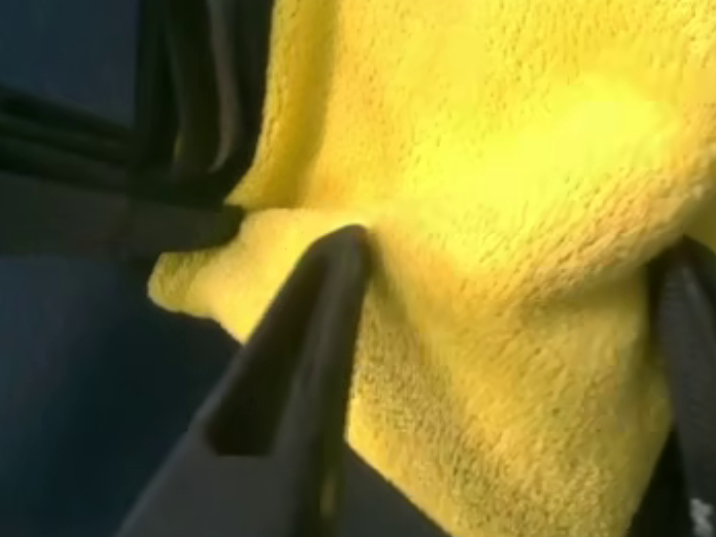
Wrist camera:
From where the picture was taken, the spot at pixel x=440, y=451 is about 14 centimeters away.
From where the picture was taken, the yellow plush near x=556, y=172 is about 12 centimeters away.
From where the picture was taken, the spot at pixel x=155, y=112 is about 17 centimeters away.
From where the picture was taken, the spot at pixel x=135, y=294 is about 25 centimeters away.
